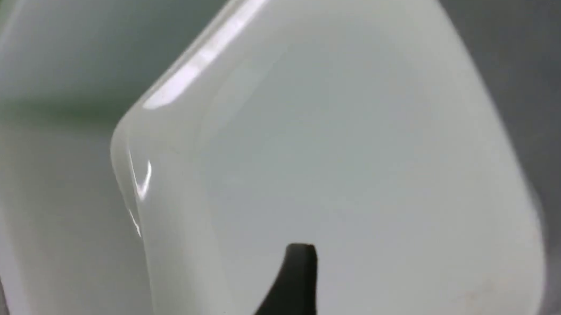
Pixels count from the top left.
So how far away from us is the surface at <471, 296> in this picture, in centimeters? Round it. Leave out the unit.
22
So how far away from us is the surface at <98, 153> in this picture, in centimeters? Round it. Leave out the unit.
41
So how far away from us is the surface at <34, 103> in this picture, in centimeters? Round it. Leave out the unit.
39
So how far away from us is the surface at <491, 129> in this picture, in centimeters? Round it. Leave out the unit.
23
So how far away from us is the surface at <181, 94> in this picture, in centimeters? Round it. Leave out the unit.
34
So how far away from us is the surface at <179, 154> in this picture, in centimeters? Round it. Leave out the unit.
35
